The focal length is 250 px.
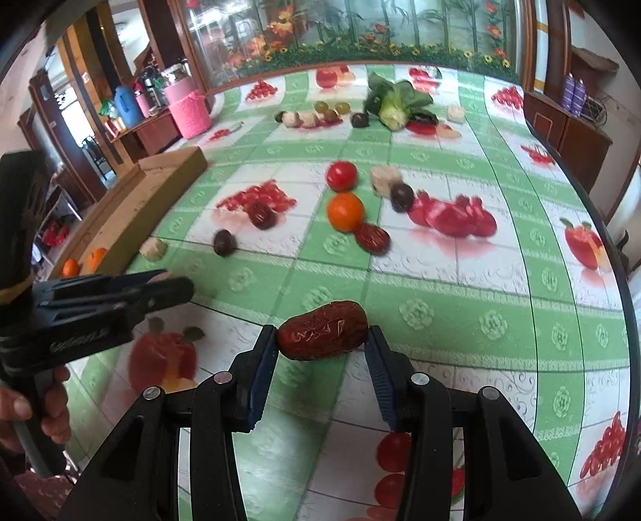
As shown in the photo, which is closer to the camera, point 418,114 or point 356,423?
point 356,423

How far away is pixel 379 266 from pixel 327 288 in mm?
41

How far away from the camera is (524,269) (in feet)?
0.492

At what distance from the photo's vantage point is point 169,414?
0.198ft

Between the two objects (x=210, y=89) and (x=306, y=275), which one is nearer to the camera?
(x=306, y=275)

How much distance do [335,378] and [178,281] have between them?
119 mm

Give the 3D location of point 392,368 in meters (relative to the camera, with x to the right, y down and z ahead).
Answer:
(0.027, 0.037, 0.083)

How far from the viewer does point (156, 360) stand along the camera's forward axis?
6.11 inches

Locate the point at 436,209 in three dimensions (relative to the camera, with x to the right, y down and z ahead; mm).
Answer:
(107, -53, 201)

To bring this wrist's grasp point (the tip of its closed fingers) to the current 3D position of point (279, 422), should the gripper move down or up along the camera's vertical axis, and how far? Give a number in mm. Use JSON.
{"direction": "down", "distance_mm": 54}

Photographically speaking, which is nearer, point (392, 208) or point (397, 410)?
point (397, 410)

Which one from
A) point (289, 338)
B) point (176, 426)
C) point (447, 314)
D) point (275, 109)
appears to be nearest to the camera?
point (176, 426)

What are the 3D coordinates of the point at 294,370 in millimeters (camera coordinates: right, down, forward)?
(-15, 63, 142)

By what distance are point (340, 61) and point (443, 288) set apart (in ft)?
4.080

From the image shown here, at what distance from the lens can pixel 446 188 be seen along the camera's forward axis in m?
0.217

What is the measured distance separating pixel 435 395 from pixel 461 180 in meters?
0.238

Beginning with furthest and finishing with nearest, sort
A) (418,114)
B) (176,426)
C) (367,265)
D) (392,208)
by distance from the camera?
(418,114) → (392,208) → (367,265) → (176,426)

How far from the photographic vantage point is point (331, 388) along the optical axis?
132mm

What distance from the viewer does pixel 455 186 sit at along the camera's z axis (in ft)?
0.712

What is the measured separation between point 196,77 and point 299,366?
162.7 cm

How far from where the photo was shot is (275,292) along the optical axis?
0.583ft

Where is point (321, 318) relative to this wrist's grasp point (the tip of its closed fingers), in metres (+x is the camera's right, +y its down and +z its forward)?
(0.000, -0.013, -0.017)

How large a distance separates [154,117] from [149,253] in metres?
1.520

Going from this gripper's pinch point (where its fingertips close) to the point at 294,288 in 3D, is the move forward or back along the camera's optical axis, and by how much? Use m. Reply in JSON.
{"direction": "forward", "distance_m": 0.048}

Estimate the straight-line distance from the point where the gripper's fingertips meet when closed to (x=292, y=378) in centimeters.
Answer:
3.6

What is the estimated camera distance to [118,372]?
0.151 metres

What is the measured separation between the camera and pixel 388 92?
288 mm
